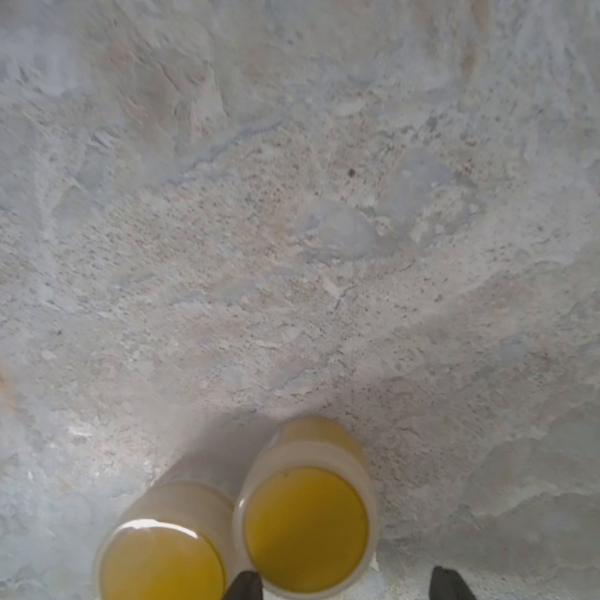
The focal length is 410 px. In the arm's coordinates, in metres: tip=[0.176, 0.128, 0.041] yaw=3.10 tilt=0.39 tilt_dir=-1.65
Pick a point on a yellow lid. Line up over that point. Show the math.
Yellow lid: pixel (161, 574)
Going straight down, the gripper lands at: (349, 574)
Offset right in the picture ≈ -0.044 m
Offset up in the picture ≈ 0.001 m
Picture right, in the arm's axes = (cos(yaw), sin(yaw)) = (cos(3.10), sin(3.10)) = (-0.999, 0.042)
Picture up, in the arm's axes = (-sin(yaw), cos(yaw)) = (-0.042, -0.999)
Move = offset right × picture right + offset up × picture up = -0.044 × (-0.999, 0.042) + 0.001 × (-0.042, -0.999) = (0.044, -0.003) m
New position = tip + move = (0.176, 0.128) + (0.044, -0.003) = (0.220, 0.125) m
Length of the move = √(0.044² + (-0.003)²) = 0.044 m
Lined up to begin with (within 0.02 m)? 0.044 ≥ 0.02, so no
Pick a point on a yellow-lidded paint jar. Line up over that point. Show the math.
Yellow-lidded paint jar: pixel (304, 518)
Going straight down, the gripper lands at: (349, 574)
Offset right in the picture ≈ -0.011 m
Offset up in the picture ≈ 0.014 m
Picture right, in the arm's axes = (cos(yaw), sin(yaw)) = (cos(3.10), sin(3.10)) = (-0.999, 0.042)
Picture up, in the arm's axes = (-sin(yaw), cos(yaw)) = (-0.042, -0.999)
Move = offset right × picture right + offset up × picture up = -0.011 × (-0.999, 0.042) + 0.014 × (-0.042, -0.999) = (0.010, -0.014) m
New position = tip + move = (0.176, 0.128) + (0.010, -0.014) = (0.186, 0.114) m
Length of the move = √(0.010² + (-0.014)²) = 0.017 m
Lined up to begin with (within 0.02 m)? 0.017 < 0.02, so yes
